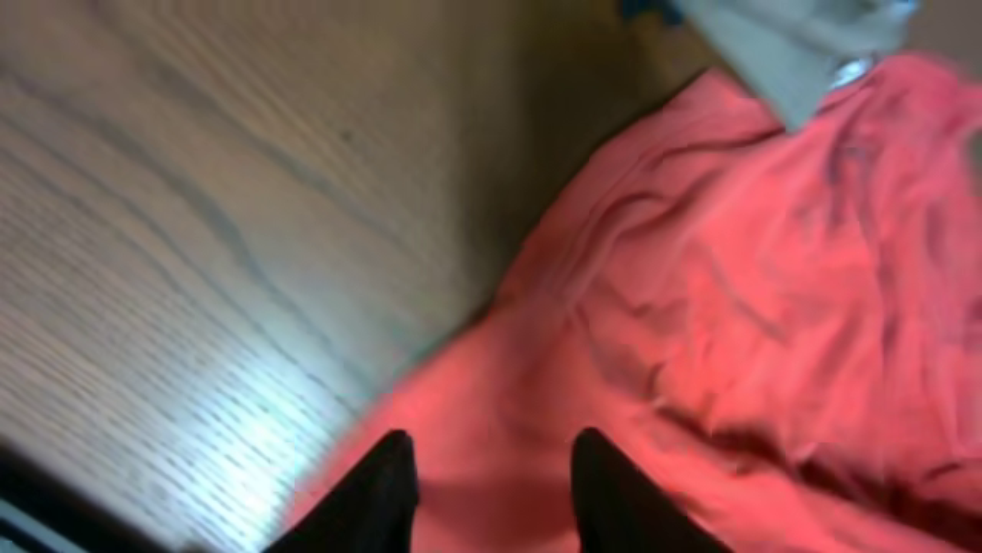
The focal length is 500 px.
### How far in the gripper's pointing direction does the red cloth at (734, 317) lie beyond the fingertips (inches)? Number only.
7.9

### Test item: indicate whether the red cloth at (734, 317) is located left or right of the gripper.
right

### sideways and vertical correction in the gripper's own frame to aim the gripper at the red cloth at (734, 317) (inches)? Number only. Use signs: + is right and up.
[5.9, -3.5]

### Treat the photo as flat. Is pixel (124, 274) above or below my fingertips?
above

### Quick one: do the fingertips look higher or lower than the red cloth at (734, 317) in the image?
lower

